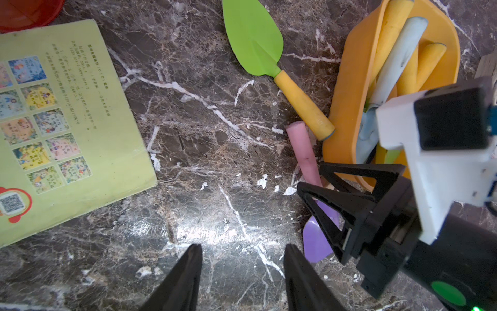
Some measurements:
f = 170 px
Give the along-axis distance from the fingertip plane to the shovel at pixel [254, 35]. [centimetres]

Approximately 19.7 centimetres

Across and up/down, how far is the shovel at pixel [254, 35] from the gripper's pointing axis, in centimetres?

Right: 1.5 centimetres; up: 11.5 centimetres

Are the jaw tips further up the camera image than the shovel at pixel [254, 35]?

No

